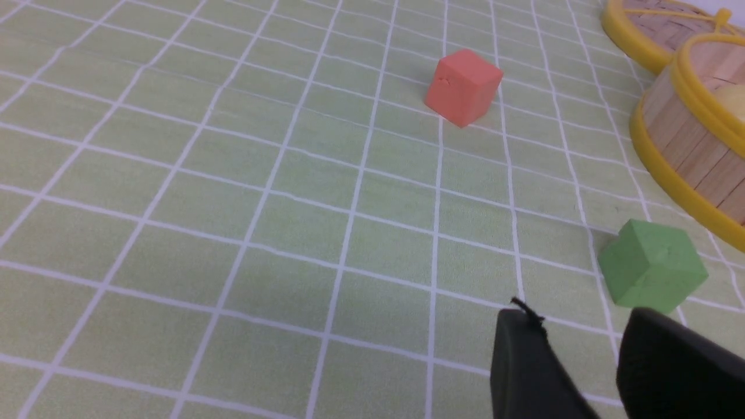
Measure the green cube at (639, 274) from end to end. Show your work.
Physical size ≈ 5.4 cm
Edge pixels: (612, 299), (687, 233)
Apparent size = √((687 − 612)² + (299 − 233)²) = 100 px
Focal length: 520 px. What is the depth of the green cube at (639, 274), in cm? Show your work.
Distance = focal length × physical size ÷ apparent size = 520 × 5.4 ÷ 100 = 28.1 cm
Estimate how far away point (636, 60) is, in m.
0.533
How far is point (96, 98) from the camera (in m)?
0.299
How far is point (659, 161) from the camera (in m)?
0.382
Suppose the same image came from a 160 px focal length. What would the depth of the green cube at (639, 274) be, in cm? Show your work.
Distance = focal length × physical size ÷ apparent size = 160 × 5.4 ÷ 100 = 8.6 cm
